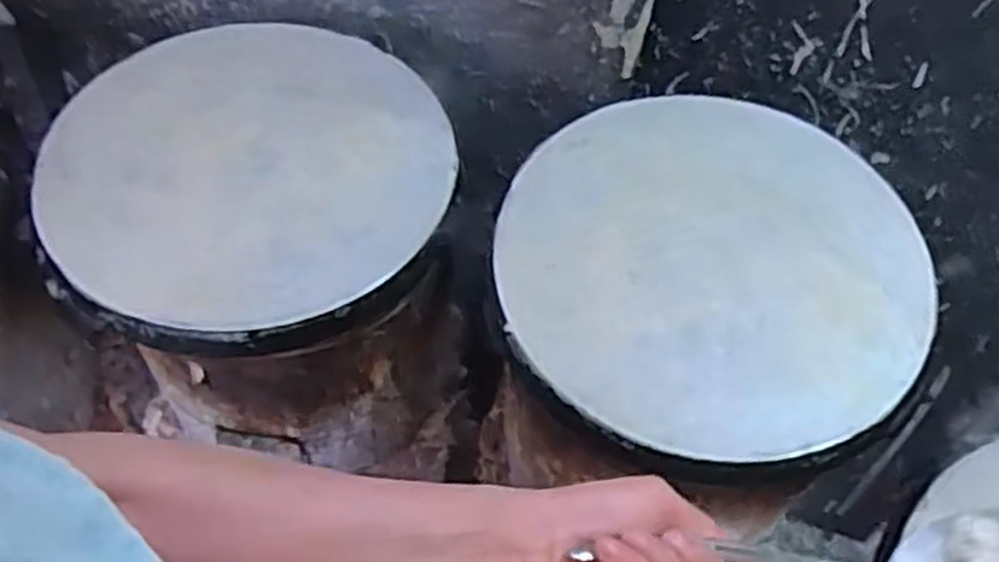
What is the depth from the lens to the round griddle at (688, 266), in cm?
79.5
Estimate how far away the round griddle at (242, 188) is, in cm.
85.3
